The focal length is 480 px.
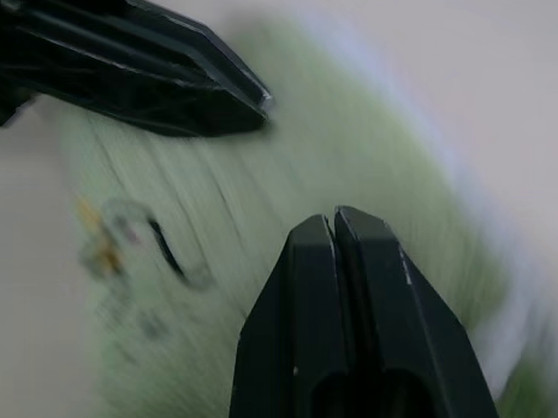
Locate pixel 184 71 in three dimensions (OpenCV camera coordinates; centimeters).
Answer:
(-2.7, -3.9, 13.5)

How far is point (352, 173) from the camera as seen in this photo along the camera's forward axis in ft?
0.403

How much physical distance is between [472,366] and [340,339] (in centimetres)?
1.7

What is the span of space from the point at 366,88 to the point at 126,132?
0.081 m

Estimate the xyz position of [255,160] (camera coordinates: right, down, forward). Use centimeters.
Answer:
(-0.7, -1.4, 13.5)

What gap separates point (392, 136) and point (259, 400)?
86mm

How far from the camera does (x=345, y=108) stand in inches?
5.41

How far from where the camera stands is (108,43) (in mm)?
132

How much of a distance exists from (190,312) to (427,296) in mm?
59

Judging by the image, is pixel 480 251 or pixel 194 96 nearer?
pixel 480 251

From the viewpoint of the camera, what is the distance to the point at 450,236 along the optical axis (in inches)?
3.92

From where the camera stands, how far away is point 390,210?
0.361 feet

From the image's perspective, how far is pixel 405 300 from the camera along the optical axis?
0.215 ft

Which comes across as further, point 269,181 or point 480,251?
point 269,181

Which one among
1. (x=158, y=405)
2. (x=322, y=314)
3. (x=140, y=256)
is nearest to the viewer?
(x=322, y=314)

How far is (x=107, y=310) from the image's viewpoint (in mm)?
115

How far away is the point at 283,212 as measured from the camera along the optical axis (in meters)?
0.123

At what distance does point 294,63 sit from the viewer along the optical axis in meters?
0.154

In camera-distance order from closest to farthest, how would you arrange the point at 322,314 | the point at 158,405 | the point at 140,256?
the point at 322,314 < the point at 158,405 < the point at 140,256

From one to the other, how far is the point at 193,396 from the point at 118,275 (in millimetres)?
41

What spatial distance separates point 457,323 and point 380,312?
0.012 metres

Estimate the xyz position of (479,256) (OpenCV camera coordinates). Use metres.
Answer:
(0.040, 0.009, 0.095)
